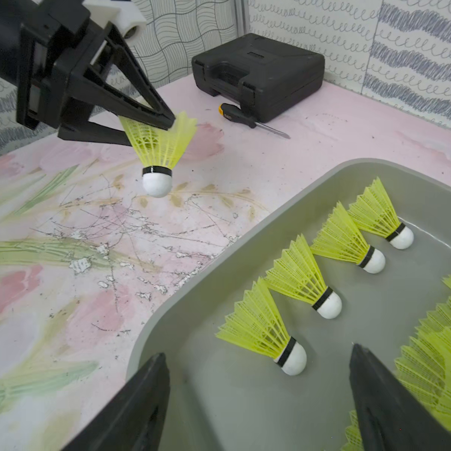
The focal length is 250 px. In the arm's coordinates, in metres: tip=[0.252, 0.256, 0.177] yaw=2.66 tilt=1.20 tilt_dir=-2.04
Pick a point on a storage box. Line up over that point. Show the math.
Storage box: at (188, 303)
Where the gripper would land: (264, 420)
Error right in the image ≈ -0.068 m
Error up in the image ≈ 0.075 m
Image right, in the arm's axes = (cos(yaw), sin(yaw)) = (cos(2.66), sin(2.66)) = (-0.886, 0.463)
Image up, in the arm's axes = (-sin(yaw), cos(yaw)) = (-0.463, -0.886)
Move = error right × image right + error up × image up = -0.068 × (-0.886, 0.463) + 0.075 × (-0.463, -0.886) = (0.026, -0.098) m
Target = tip + move = (0.252, 0.256) + (0.026, -0.098) = (0.278, 0.158) m
Length of the move = √(0.026² + (-0.098)²) = 0.101 m
Already lined up (within 0.02 m)? 0.101 ≥ 0.02, so no
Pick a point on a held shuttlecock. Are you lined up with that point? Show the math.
Held shuttlecock: at (158, 155)
Where the gripper would land: (264, 420)
Error right in the image ≈ -0.096 m
Error up in the image ≈ 0.175 m
Image right, in the arm's axes = (cos(yaw), sin(yaw)) = (cos(2.66), sin(2.66)) = (-0.886, 0.463)
Image up, in the arm's axes = (-sin(yaw), cos(yaw)) = (-0.463, -0.886)
Move = error right × image right + error up × image up = -0.096 × (-0.886, 0.463) + 0.175 × (-0.463, -0.886) = (0.004, -0.199) m
Target = tip + move = (0.252, 0.256) + (0.004, -0.199) = (0.256, 0.057) m
Length of the move = √(0.004² + (-0.199)²) = 0.199 m
Lined up (within 0.02 m)? 0.199 ≥ 0.02, so no
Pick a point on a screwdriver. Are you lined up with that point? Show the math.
Screwdriver: at (244, 117)
Where the gripper would land: (264, 420)
Error right in the image ≈ -0.033 m
Error up in the image ≈ 0.425 m
Image right, in the arm's axes = (cos(yaw), sin(yaw)) = (cos(2.66), sin(2.66)) = (-0.886, 0.463)
Image up, in the arm's axes = (-sin(yaw), cos(yaw)) = (-0.463, -0.886)
Move = error right × image right + error up × image up = -0.033 × (-0.886, 0.463) + 0.425 × (-0.463, -0.886) = (-0.168, -0.392) m
Target = tip + move = (0.252, 0.256) + (-0.168, -0.392) = (0.084, -0.136) m
Length of the move = √((-0.168)² + (-0.392)²) = 0.426 m
Lined up (within 0.02 m)? 0.426 ≥ 0.02, so no
